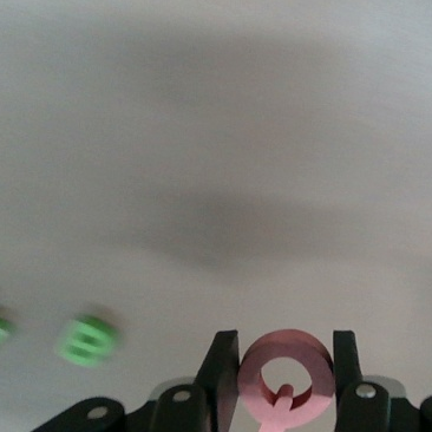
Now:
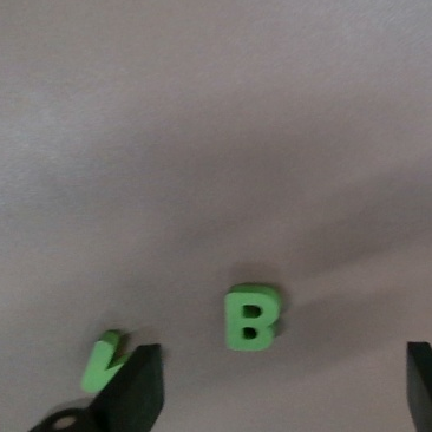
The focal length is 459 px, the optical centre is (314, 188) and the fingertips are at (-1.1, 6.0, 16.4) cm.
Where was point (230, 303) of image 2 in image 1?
[74, 327]
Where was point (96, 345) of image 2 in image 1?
out of view
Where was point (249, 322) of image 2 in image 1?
[83, 345]
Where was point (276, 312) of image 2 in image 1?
[110, 348]
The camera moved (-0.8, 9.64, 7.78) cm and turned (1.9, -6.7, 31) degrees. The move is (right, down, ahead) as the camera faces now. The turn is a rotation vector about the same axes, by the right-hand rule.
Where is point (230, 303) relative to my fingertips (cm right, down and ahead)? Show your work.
Same point in image 1: (74, 327)
Lens distortion: small
Without the rotation = (74, 327) rotated by (-1.9, 6.7, -31) degrees = (238, 425)
Disparity in y = 425 - 303 = 122 px
Pixels from centre = 425 - 188 = 237 px
Depth = (focal length × move down - pixels from centre × move ahead) / disparity = (459 × 9.64 - 237 × 7.78) / 122 = (4424.76 - 1843.86) / 122 = 2580.9 / 122 = 21.2 cm
Right of the camera = (x - centre x) × depth / focal length = (230 - 314) × 21.2 / 459 = -3.9 cm
Down from the camera = (y - centre y) × depth / focal length = (303 - 188) × 21.2 / 459 = 5.3 cm
Offset = (right, down, depth) - fingertips = (-3.9, 5.3, 21.2) - (-1.1, 6.0, 16.4) = (-2.8, -0.7, 4.8) cm
Is that point where the fingertips would close? no
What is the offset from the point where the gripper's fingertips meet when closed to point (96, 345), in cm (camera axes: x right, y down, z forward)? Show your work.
Same point in image 1: out of view, so can't triangulate
Estimated depth ≈ 21.8 cm
Right of the camera ≈ -10.5 cm
Down from the camera ≈ 7.5 cm
Offset = (right, down, depth) - fingertips = (-10.5, 7.5, 21.8) - (-1.1, 6.0, 16.4) = (-9.4, 1.5, 5.4) cm
Is that point where the fingertips would close? no
